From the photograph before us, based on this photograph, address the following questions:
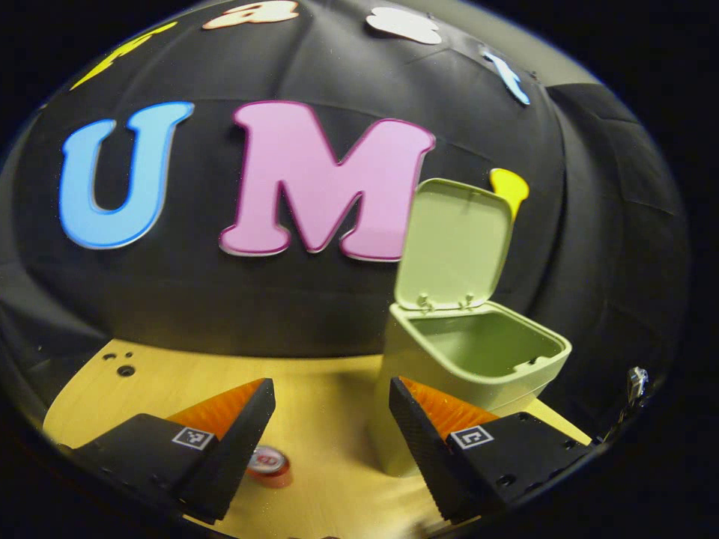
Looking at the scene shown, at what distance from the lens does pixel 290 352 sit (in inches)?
20.63

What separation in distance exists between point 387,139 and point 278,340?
52.5cm

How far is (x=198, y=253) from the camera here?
35.6 cm

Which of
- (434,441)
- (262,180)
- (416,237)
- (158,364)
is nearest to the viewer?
(434,441)

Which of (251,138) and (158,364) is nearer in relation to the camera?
(251,138)

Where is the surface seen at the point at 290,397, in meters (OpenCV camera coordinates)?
(-0.134, 0.305, 0.420)

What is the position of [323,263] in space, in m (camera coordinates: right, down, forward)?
(-0.065, -0.012, 0.438)

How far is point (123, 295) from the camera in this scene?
320 millimetres

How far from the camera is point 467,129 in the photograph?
41.8cm

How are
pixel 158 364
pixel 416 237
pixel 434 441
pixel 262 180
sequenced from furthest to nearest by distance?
pixel 158 364
pixel 262 180
pixel 416 237
pixel 434 441

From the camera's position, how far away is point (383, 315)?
525 mm

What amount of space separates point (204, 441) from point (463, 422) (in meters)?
0.114

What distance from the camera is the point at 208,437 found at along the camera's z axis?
0.184ft

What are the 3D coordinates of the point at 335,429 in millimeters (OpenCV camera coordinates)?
(-33, 339, 356)

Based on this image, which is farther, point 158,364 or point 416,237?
point 158,364

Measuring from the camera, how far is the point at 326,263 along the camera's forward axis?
1.441 feet

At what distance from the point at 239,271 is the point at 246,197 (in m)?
0.152

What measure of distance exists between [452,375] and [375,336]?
0.410 meters

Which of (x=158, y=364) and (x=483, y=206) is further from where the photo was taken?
(x=158, y=364)

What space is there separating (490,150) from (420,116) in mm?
211

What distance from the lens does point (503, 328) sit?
12.80 inches

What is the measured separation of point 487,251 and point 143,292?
0.640 metres

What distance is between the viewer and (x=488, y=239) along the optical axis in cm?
33.1
